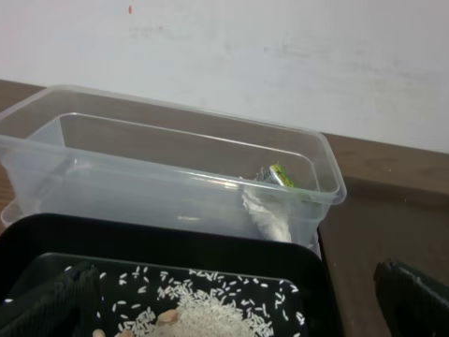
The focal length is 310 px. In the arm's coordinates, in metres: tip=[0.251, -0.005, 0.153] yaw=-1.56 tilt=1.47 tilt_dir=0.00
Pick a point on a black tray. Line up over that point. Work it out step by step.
Black tray: pixel (50, 241)
Going straight down, the gripper lands: below the image
Gap right in the image ≈ -0.141 m
Gap up in the image ≈ 0.130 m
Image right, in the arm's axes = (cos(yaw), sin(yaw)) = (cos(-1.56), sin(-1.56)) = (0.011, -1.000)
Image up, in the arm's axes = (-sin(yaw), cos(yaw)) = (1.000, 0.011)
Move = gap right × image right + gap up × image up = -0.141 × (0.011, -1.000) + 0.130 × (1.000, 0.011) = (0.128, 0.142) m
Goal = tip + move = (0.251, -0.005) + (0.128, 0.142) = (0.379, 0.137) m
Distance to move = √(0.128² + 0.142²) = 0.191 m
Already lined up (within 0.02 m)? 0.191 ≥ 0.02, so no
